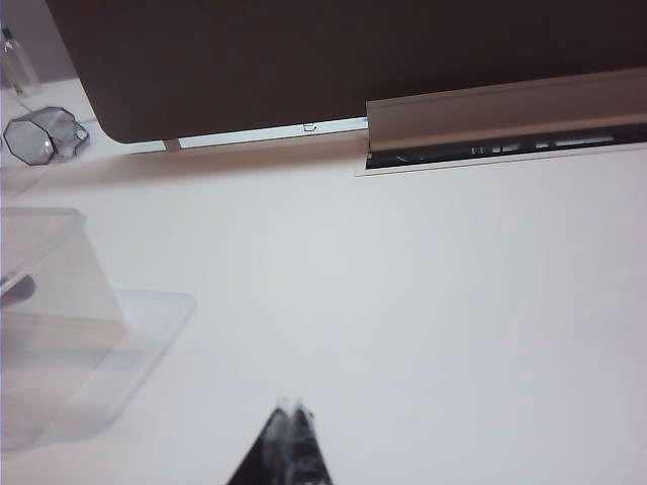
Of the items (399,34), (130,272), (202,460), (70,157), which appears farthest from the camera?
(70,157)

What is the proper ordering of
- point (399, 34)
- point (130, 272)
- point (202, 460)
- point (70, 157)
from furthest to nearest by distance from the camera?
1. point (70, 157)
2. point (399, 34)
3. point (130, 272)
4. point (202, 460)

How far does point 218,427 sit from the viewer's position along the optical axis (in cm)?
29.2

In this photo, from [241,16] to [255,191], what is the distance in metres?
0.214

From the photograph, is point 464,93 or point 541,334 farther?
point 464,93

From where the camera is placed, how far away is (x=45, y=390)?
34.3cm

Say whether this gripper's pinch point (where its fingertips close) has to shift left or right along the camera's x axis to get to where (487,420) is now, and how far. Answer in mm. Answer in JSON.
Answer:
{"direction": "right", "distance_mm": 98}

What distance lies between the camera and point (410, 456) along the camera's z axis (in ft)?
0.826

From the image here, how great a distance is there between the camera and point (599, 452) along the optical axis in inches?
9.20

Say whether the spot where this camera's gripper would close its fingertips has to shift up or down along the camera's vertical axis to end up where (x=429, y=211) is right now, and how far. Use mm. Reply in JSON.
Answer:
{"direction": "up", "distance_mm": 67}

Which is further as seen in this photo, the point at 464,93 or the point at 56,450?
the point at 464,93

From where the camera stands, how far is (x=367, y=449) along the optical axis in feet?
0.852

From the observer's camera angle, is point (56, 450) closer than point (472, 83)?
Yes

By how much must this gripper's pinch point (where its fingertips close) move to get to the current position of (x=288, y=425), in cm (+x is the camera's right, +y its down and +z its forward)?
(-1.6, 7.6, 18.7)

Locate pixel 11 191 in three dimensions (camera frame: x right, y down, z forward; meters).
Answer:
(-0.513, -0.080, 0.745)

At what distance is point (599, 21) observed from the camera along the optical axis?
1.705 feet

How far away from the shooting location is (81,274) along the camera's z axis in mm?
342

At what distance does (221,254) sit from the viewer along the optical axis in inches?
18.28

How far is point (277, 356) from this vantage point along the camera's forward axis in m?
0.334

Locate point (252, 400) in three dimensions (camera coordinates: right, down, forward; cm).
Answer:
(-5.1, 10.5, 30.4)

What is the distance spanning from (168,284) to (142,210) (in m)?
0.195

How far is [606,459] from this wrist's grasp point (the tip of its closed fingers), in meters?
0.212

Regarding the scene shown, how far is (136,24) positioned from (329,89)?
25.8cm

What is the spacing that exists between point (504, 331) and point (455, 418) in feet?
0.254

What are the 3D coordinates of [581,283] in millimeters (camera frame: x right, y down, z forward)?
(184, 31, 337)

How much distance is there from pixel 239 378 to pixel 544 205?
1.033 feet

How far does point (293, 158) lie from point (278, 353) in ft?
1.214
